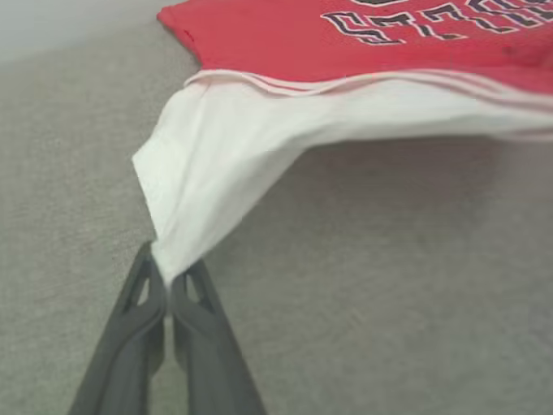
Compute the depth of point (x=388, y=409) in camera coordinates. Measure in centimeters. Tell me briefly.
The z-distance from the camera to point (x=388, y=409) is 14.2 cm.
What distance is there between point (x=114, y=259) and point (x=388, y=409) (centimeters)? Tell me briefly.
Straight-line distance, point (x=114, y=259) to point (x=388, y=409): 12.1 cm.
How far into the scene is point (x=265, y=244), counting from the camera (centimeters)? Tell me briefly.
Measured from the camera, point (x=265, y=244) is 17.6 cm away.
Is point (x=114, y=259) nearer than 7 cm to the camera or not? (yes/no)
No
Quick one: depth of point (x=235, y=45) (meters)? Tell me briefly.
In this image, the depth of point (x=235, y=45) is roughly 0.272 m.
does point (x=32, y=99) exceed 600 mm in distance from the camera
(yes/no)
No
